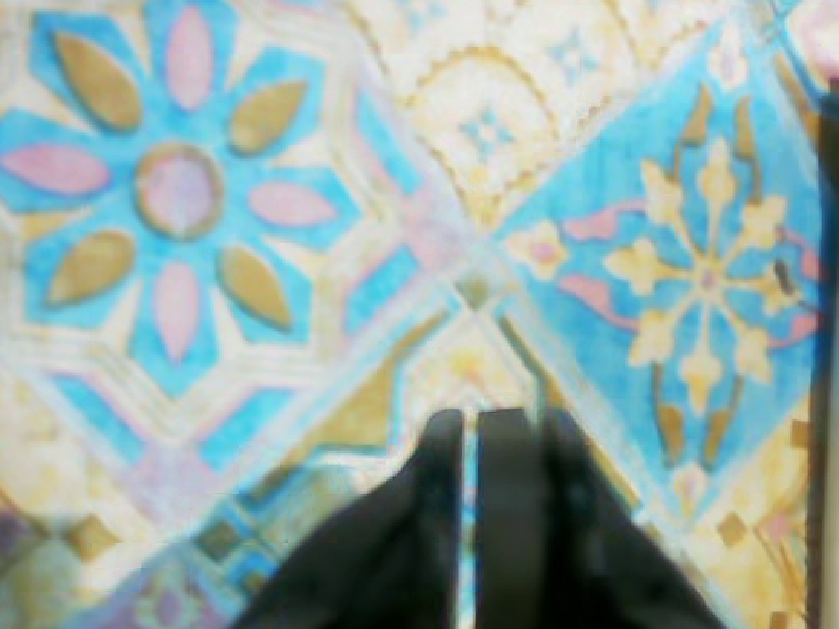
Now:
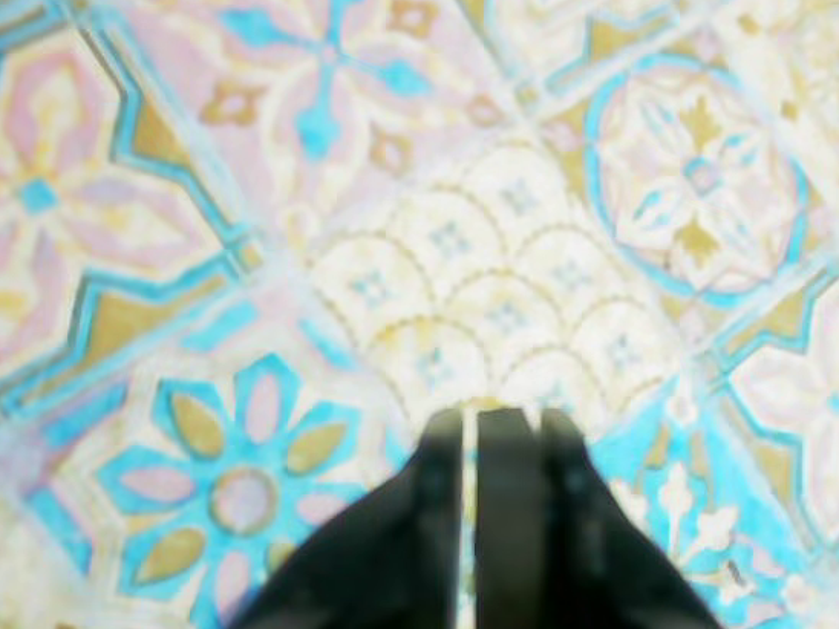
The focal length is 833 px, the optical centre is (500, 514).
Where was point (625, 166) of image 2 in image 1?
out of view
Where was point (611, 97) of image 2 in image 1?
out of view
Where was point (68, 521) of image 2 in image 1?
out of view
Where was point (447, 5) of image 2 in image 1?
out of view
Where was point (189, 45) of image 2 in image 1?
out of view
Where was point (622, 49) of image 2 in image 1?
out of view
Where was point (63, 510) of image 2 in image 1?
out of view
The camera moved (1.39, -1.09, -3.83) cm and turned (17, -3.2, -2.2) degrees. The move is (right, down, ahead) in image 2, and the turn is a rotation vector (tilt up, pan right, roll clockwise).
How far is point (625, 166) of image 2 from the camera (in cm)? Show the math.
In image 1: out of view, so can't triangulate
Depth ≈ 26.6 cm
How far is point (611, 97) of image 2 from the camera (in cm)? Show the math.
In image 1: out of view, so can't triangulate
Depth ≈ 26.9 cm
